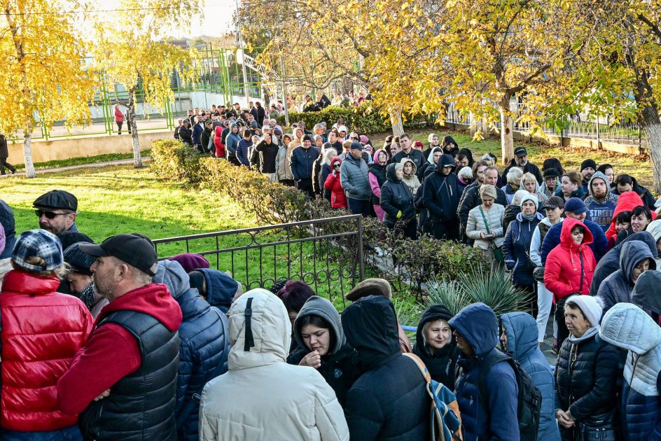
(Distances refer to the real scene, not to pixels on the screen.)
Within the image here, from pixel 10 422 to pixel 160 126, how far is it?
4322cm

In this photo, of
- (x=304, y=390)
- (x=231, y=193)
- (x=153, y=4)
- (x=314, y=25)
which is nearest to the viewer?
(x=304, y=390)

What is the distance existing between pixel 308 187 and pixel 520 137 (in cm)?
2010

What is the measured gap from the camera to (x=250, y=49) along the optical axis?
49.6 meters

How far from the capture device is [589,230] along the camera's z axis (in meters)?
8.50

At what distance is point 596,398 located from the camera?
5.27 m

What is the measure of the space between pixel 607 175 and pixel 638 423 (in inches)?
251

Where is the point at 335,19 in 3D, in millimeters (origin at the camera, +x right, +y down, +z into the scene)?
(150, -5570, 24761)

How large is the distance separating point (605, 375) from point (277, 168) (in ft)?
44.8

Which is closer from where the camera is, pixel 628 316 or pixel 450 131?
pixel 628 316

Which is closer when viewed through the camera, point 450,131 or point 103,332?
point 103,332

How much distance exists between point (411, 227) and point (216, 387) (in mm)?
9938

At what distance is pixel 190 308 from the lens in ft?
14.5

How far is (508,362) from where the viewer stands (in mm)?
4721

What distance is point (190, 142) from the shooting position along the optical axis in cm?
2808

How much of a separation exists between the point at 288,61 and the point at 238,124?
15694 millimetres

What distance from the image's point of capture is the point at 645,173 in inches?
930

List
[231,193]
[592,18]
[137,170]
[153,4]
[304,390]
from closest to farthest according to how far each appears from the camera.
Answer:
[304,390] → [592,18] → [231,193] → [137,170] → [153,4]

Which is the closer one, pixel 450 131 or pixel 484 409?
pixel 484 409

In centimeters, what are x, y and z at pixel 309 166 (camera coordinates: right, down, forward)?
(-42, -105, 1726)

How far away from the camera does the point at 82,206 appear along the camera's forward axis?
20.7 m

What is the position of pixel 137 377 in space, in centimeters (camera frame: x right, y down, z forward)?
(-83, 68, 371)

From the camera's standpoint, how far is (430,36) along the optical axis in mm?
16821
